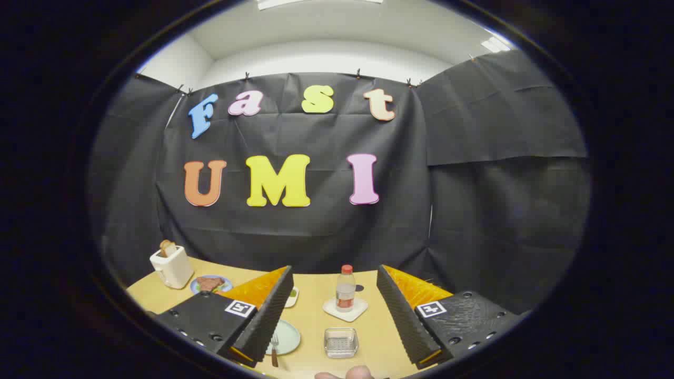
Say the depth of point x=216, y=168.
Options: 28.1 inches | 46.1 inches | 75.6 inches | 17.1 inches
28.1 inches
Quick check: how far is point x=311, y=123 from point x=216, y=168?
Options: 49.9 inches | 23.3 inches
23.3 inches
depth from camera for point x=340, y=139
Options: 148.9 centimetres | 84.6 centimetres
84.6 centimetres
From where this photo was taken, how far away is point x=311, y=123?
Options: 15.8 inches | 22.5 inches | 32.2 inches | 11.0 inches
32.2 inches
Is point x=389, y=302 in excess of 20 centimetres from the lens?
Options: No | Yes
No
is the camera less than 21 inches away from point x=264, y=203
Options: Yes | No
No
